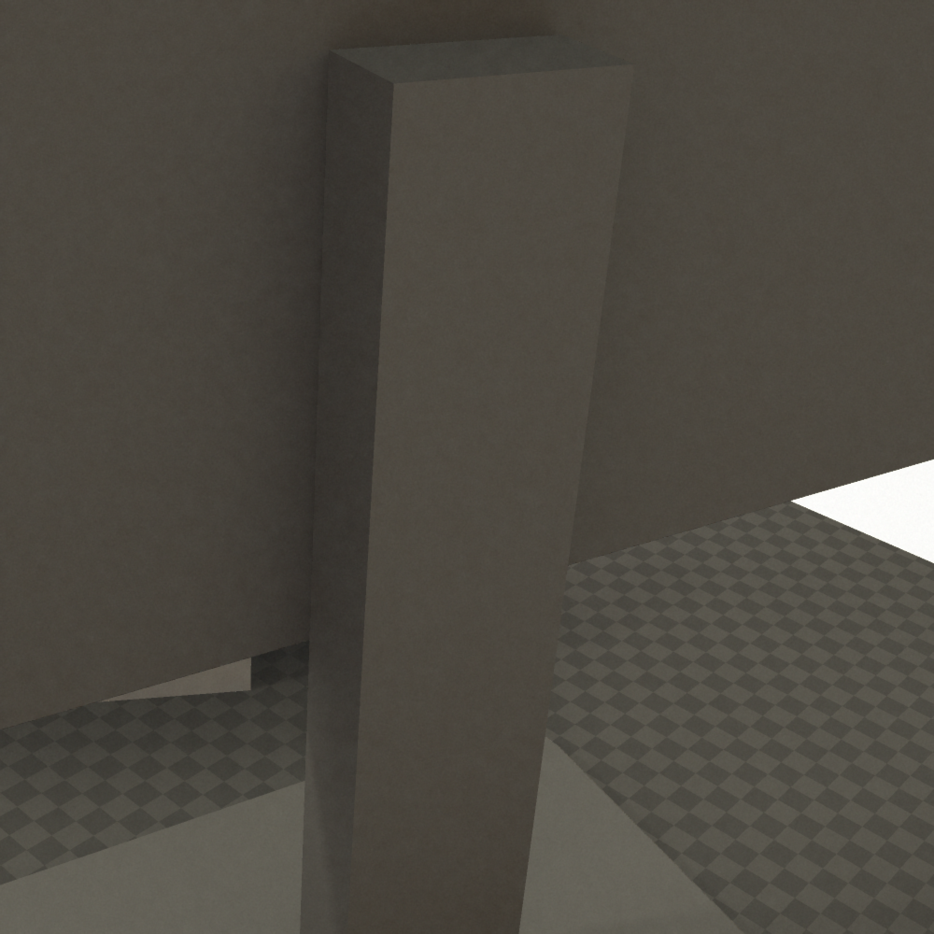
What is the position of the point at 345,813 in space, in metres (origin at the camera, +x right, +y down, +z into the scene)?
(-0.029, 0.083, 0.351)

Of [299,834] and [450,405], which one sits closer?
[450,405]

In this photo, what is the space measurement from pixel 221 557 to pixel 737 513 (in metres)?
0.16

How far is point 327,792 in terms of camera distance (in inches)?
14.10

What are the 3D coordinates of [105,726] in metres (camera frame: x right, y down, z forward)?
(-0.131, 0.094, 0.531)

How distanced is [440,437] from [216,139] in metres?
0.08

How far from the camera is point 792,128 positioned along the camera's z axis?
36.0 cm

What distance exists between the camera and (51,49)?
0.25m

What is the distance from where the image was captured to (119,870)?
456mm

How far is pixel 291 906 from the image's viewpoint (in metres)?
0.45

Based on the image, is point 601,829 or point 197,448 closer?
point 197,448

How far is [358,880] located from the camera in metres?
0.36

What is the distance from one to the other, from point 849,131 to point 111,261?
0.19 metres

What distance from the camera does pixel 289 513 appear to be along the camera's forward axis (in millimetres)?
329

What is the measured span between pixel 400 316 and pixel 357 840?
0.445 ft

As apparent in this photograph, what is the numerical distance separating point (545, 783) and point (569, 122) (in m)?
0.28

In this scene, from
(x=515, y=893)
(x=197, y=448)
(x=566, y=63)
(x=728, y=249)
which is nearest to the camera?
(x=566, y=63)

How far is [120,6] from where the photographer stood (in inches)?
10.13

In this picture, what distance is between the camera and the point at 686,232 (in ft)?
1.17

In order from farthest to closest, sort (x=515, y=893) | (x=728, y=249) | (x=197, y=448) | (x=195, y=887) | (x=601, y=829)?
(x=601, y=829) > (x=195, y=887) > (x=515, y=893) > (x=728, y=249) > (x=197, y=448)

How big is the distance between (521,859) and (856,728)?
0.22m

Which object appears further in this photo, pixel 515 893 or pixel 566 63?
pixel 515 893

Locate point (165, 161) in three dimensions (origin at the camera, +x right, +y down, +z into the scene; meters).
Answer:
(-0.056, -0.057, 0.275)
